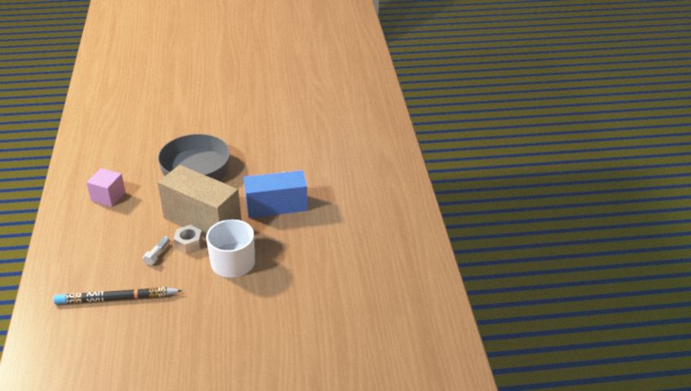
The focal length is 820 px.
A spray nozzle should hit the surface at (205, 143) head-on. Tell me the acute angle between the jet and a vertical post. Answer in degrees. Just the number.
79

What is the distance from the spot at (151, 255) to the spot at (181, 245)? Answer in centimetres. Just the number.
3.9

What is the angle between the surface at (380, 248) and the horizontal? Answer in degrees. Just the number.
0

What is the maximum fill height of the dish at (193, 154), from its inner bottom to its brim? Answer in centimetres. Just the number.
2.4

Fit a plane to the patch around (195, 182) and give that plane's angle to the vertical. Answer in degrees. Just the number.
90

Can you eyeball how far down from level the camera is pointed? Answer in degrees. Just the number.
40

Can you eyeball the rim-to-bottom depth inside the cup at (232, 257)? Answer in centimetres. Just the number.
3.8

